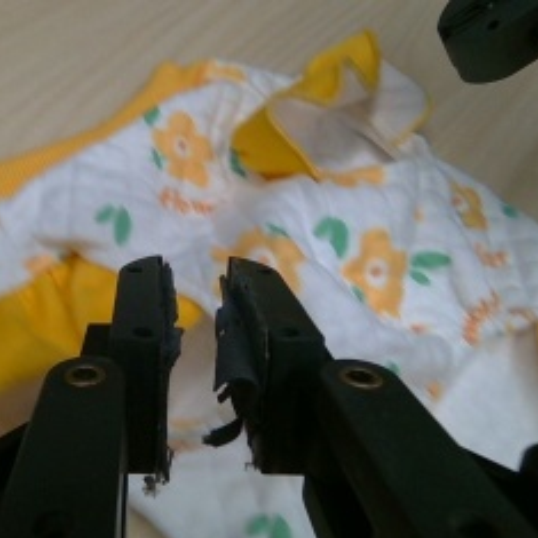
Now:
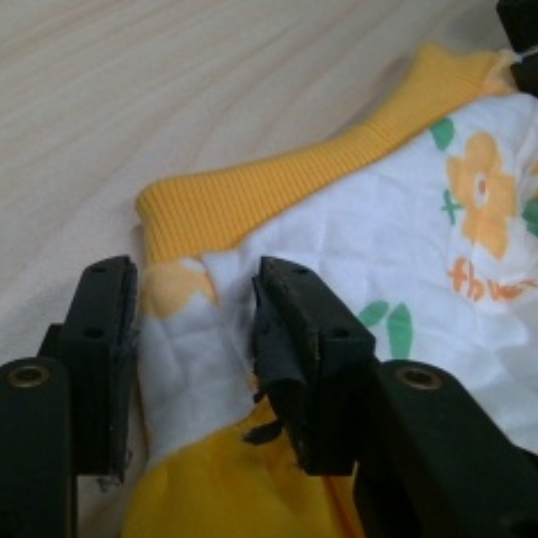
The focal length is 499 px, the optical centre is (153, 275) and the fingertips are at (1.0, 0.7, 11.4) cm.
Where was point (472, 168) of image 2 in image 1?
[173, 134]
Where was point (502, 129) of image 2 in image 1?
[195, 107]
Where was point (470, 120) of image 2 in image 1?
[170, 105]
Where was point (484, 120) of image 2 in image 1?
[181, 104]
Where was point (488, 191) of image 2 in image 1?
[188, 147]
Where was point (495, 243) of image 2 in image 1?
[199, 179]
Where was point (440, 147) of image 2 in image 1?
[149, 124]
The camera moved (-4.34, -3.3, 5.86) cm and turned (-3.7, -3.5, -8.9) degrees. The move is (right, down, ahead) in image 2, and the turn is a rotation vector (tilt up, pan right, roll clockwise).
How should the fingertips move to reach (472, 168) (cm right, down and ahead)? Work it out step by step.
In image 1: (173, 134)
Lens distortion: small
With the camera's turn undone = (173, 134) rotated by (3.7, 3.5, 8.9) degrees = (229, 105)
Shift in x = 229 - 472 = -243 px
Pixels from centre = 229 - 153 = 76 px
Depth = (focal length · move right - pixels from centre · move ahead) / shift = (499 · (-4.34) - 76 · 5.86) / (-243) = (-2165.66 - 445.36) / (-243) = -2611.02 / (-243) = 10.7 cm
Right of the camera = (x - centre x) · depth / focal length = (472 - 153) · 10.7 / 499 = 6.8 cm
Down from the camera = (y - centre y) · depth / focal length = (168 - 275) · 10.7 / 499 = -2.3 cm
Offset = (right, down, depth) - fingertips = (6.8, -2.3, 10.7) - (1.0, 0.7, 11.4) = (5.8, -3.0, -0.7) cm
If I closed now, would that point be between the fingertips? no
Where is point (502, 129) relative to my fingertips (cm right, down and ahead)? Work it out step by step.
In image 1: (195, 107)
Lens distortion: small
With the camera's turn undone = (195, 107) rotated by (3.7, 3.5, 8.9) degrees = (256, 80)
Shift in x = 256 - 502 = -246 px
Pixels from centre = 256 - 153 = 103 px
Depth = (focal length · move right - pixels from centre · move ahead) / shift = (499 · (-4.34) - 103 · 5.86) / (-246) = (-2165.66 - 603.58) / (-246) = -2769.24 / (-246) = 11.3 cm
Right of the camera = (x - centre x) · depth / focal length = (502 - 153) · 11.3 / 499 = 7.9 cm
Down from the camera = (y - centre y) · depth / focal length = (129 - 275) · 11.3 / 499 = -3.3 cm
Offset = (right, down, depth) - fingertips = (7.9, -3.3, 11.3) - (1.0, 0.7, 11.4) = (6.9, -4.0, -0.1) cm
If I closed now, would that point be between the fingertips? no
